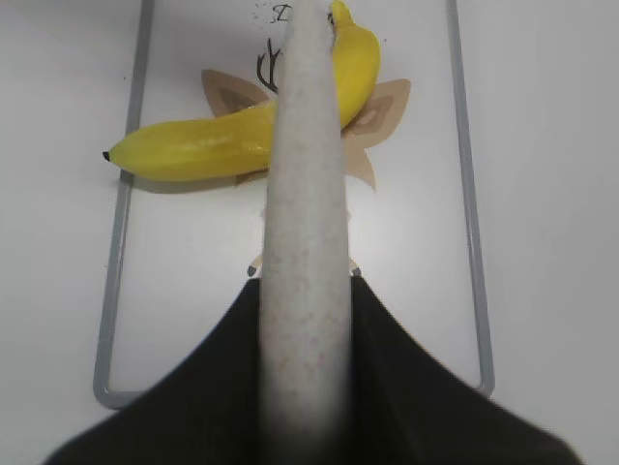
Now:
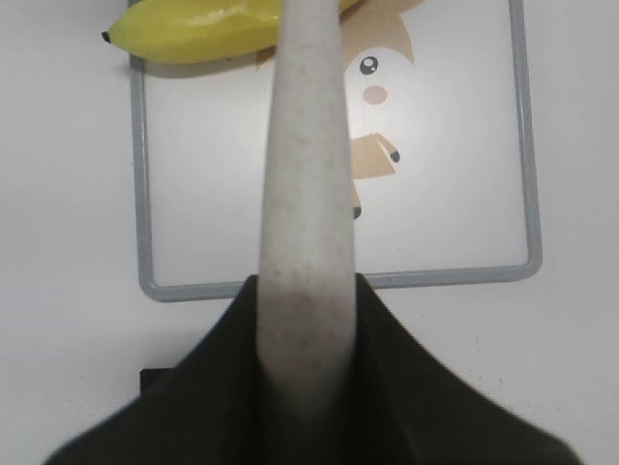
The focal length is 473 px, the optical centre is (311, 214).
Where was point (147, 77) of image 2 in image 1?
[134, 190]
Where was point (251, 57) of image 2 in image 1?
[232, 179]
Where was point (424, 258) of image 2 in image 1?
hidden
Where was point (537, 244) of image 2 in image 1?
[489, 366]
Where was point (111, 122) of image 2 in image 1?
[95, 228]
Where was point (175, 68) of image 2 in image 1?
[162, 184]
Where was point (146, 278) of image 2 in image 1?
[101, 383]
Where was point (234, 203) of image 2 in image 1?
[203, 311]
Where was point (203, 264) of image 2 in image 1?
[165, 372]
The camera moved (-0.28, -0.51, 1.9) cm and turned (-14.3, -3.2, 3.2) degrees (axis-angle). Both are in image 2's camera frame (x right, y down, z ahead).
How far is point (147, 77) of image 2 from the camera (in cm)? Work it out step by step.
In image 1: (134, 190)
Lens distortion: small
Corrected for the turn = (134, 190) rotated by (14.3, 3.2, -3.2) degrees = (152, 79)
Shift in x = 152 - 147 = 5 px, too small to triangulate
Depth by eye ≈ 26.3 cm
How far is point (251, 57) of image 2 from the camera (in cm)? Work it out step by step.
In image 1: (232, 179)
Lens distortion: small
Corrected for the turn = (232, 179) rotated by (14.3, 3.2, -3.2) degrees = (250, 60)
Shift in y = 60 - 57 = 3 px, too small to triangulate
Depth by eye ≈ 26.3 cm
